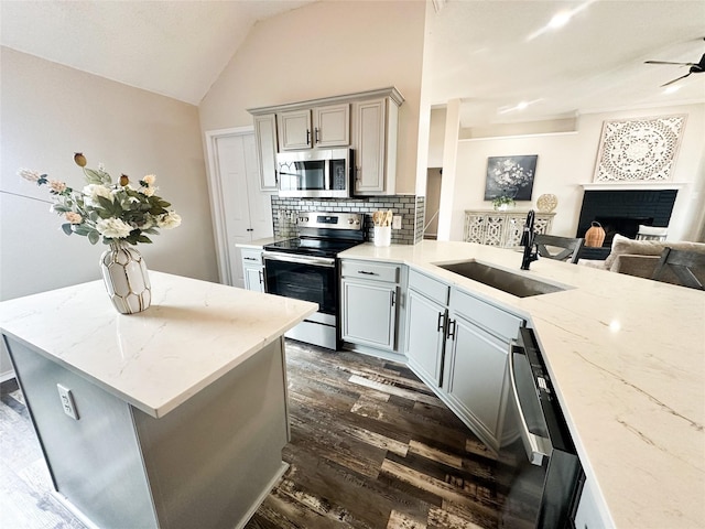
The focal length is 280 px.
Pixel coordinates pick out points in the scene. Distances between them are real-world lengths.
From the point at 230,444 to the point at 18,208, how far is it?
2655mm

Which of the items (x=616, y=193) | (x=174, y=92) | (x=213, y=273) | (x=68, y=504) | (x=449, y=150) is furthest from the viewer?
(x=616, y=193)

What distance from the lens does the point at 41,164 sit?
2248 mm

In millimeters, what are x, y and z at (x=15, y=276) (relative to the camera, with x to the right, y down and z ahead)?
(-2678, 92, 2191)

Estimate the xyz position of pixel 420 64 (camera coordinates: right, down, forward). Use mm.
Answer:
(572, -1687, 2324)

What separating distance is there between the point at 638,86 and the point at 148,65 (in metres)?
6.57

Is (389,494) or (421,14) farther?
(421,14)

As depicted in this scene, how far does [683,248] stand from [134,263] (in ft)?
15.0

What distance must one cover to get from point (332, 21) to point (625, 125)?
19.0ft

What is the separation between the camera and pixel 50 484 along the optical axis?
140cm

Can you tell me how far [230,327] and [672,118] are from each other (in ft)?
25.2

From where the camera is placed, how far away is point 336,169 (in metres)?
2.43

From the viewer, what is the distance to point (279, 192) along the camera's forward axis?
2719 mm

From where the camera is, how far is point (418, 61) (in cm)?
233

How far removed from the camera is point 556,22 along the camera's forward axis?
8.57 feet

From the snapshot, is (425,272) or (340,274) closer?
(425,272)

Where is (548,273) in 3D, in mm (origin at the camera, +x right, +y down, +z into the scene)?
(1171, 56, 1649)

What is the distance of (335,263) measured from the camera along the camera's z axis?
7.57 feet

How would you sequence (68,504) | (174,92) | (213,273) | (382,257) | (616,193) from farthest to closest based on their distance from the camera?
(616,193) → (213,273) → (174,92) → (382,257) → (68,504)

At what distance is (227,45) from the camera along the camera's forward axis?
2.93 metres

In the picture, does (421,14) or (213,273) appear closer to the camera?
(421,14)

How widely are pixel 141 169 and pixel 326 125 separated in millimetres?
2076

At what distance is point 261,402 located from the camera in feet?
4.02
